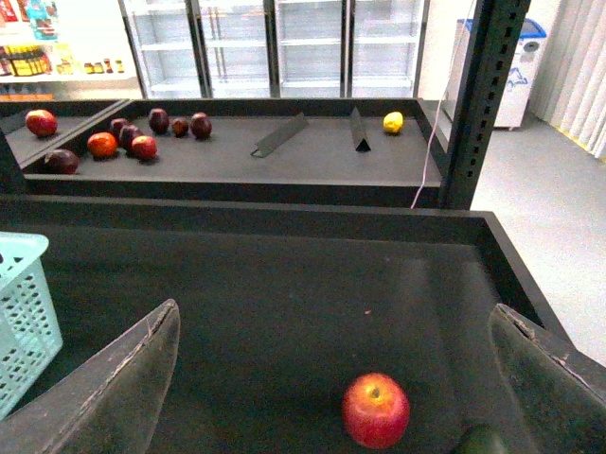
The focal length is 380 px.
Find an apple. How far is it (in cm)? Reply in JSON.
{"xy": [376, 410], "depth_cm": 42.6}
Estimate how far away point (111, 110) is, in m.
1.44
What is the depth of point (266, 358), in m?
0.56
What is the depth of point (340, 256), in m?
0.76
